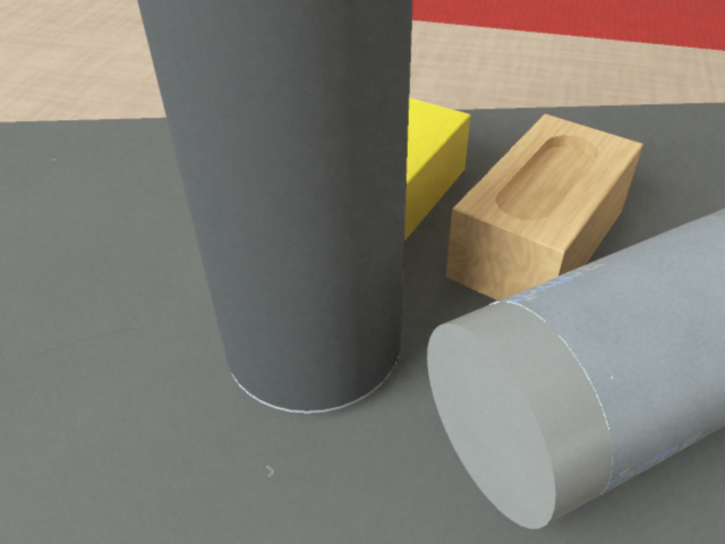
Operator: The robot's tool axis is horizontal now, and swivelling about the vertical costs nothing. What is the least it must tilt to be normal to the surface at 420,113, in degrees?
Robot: Around 90°
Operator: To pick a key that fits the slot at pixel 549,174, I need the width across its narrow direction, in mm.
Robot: Around 18 millimeters
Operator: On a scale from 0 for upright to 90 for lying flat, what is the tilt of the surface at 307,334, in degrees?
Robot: Around 0°
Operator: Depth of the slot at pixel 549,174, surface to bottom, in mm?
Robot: Around 5 millimeters
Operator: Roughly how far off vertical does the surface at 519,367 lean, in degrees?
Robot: Around 81°
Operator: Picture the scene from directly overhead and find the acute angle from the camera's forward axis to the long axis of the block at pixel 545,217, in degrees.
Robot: Around 36°
